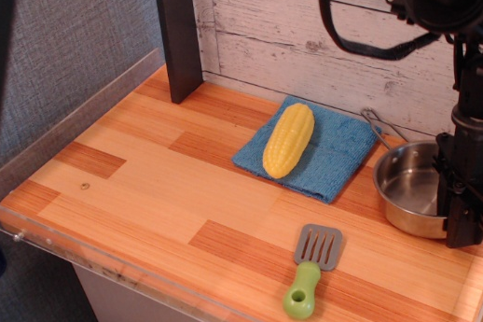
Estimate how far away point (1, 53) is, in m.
0.130
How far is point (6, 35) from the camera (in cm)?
12.9
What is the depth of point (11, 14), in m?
0.128
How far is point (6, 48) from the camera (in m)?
0.130
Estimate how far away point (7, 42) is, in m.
0.130
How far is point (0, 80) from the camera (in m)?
0.133
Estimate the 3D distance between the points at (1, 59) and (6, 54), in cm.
0.2
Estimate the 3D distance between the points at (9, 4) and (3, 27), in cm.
0.5
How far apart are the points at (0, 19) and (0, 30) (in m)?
0.003
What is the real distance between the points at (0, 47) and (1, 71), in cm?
0.6
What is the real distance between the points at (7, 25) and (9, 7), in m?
0.004
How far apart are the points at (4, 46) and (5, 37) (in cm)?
0.2
